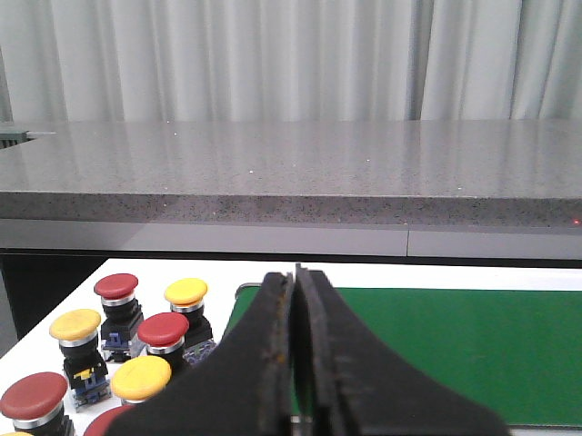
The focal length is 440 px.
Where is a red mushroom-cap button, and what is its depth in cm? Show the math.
Location: (115, 286)
Edges: (95, 286), (135, 286)
Span in pixels = 135 − 95 = 40 px
Physical span ≈ 3.5 cm
Depth = focal length × physical span ÷ span in pixels = 440 × 3.5 ÷ 40 = 38.5 cm
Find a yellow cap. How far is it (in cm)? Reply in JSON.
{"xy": [144, 374], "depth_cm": 29.6}
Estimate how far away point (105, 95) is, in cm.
109.4
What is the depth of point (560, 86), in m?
1.07
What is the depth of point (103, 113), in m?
1.11
